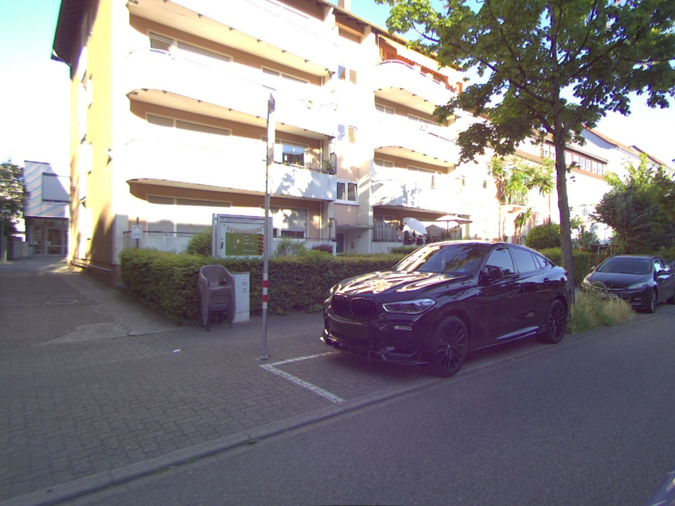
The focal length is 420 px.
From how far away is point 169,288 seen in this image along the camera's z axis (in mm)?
8969

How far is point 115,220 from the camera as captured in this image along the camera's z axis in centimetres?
1372

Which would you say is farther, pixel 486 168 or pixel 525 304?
pixel 486 168

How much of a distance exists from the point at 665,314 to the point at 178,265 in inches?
443

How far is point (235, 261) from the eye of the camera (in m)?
9.00

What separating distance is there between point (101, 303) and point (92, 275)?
26.4 ft

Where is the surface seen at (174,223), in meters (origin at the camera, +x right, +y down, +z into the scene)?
(-5.82, -1.03, 15.35)

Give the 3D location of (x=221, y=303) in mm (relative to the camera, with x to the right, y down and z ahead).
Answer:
(-2179, 920, 8033)

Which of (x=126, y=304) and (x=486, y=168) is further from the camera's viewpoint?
(x=486, y=168)

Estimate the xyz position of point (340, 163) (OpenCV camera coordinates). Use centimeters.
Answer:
(17, -412, 2008)

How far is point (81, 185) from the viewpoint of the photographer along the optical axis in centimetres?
2025

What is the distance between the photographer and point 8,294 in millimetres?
12011

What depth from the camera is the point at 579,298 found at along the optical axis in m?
8.60

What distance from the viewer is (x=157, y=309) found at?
9.89 meters

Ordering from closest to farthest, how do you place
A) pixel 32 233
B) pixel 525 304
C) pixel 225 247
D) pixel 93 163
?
pixel 525 304, pixel 225 247, pixel 93 163, pixel 32 233

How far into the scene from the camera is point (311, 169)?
18.8 metres

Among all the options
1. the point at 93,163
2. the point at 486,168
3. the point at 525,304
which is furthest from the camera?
the point at 486,168

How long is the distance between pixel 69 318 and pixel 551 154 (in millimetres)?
35753

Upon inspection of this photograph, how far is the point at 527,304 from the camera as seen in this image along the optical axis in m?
6.33

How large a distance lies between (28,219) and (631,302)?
4269 centimetres

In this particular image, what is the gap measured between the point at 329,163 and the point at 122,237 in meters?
8.63

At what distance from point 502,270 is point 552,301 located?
1.84m

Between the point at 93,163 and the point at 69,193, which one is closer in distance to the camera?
the point at 93,163
